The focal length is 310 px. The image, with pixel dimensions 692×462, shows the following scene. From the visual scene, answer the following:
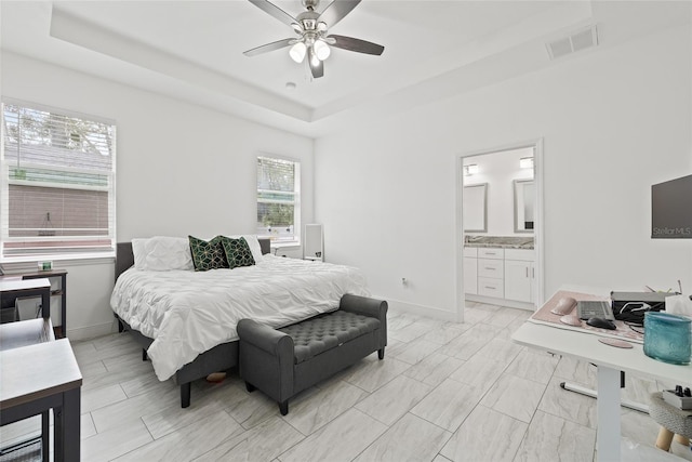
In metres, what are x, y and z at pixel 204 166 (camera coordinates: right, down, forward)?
(-1.96, -0.90, 4.25)

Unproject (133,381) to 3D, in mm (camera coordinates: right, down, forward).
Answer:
(-1679, 1188, 2424)

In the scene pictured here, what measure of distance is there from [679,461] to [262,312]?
2.41m

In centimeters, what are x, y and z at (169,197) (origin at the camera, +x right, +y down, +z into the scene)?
(-226, -43, 392)

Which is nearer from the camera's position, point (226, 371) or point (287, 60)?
point (226, 371)

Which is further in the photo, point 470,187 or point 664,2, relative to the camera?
point 470,187

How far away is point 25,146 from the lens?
3.06 meters

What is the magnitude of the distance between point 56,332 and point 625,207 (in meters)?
5.35

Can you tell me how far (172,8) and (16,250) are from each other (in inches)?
109

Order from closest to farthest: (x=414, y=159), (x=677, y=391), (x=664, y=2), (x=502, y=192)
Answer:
(x=677, y=391)
(x=664, y=2)
(x=414, y=159)
(x=502, y=192)

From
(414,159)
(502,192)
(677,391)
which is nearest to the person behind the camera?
(677,391)

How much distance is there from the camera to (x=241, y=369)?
7.49ft

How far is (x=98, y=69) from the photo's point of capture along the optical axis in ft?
10.6

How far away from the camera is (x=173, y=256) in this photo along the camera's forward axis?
3475mm

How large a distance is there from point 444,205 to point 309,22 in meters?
2.58

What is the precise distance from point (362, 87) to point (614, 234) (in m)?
3.20

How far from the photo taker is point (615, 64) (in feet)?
9.30

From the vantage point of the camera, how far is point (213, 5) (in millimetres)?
2559

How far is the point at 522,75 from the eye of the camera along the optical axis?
335cm

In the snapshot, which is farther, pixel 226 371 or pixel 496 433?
pixel 226 371

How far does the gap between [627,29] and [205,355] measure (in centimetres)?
426

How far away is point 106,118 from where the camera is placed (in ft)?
11.3

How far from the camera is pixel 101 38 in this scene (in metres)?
2.90
